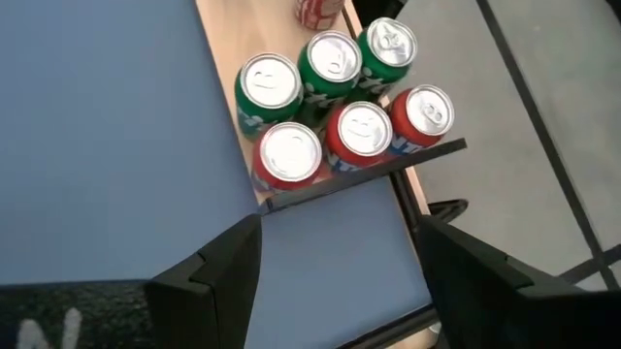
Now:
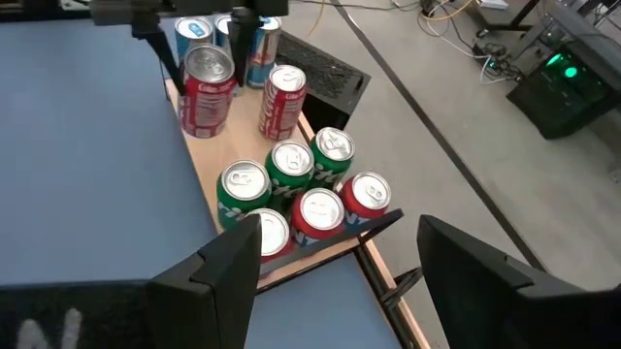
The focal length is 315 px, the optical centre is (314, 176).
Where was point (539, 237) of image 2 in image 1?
[584, 169]
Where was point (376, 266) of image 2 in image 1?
[412, 190]
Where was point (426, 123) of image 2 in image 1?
[489, 22]
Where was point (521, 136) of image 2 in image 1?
[604, 48]
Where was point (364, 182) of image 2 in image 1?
[422, 99]
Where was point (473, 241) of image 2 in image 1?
on the gripper
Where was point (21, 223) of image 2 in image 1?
[23, 108]
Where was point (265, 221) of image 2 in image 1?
[293, 138]
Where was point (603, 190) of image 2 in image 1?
out of view
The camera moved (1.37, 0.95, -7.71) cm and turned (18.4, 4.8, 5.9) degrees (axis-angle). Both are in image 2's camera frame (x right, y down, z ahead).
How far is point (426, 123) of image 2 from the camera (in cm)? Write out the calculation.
Match in image 1: (489, 22)
Lens distortion: small
With the camera's turn undone = (489, 22) rotated by (-18.4, -4.8, -5.9) degrees = (431, 124)
Shift in x = 431 − 426 = 5 px, too small to triangulate
Depth by eye ≈ 201.6 cm
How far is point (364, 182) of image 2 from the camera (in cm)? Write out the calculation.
Match in image 1: (422, 99)
Lens distortion: small
With the camera's turn undone = (422, 99) rotated by (-18.4, -4.8, -5.9) degrees = (388, 193)
Shift in x = 388 − 364 = 24 px
Pixels from centre = 388 − 314 = 74 px
Depth = (focal length × move right − pixels from centre × move ahead) ÷ shift = (315 × 1.37 − 74 × (-7.71)) ÷ 24 = (431.55 − (-570.54)) ÷ 24 = 1002.09 ÷ 24 = 41.8 cm
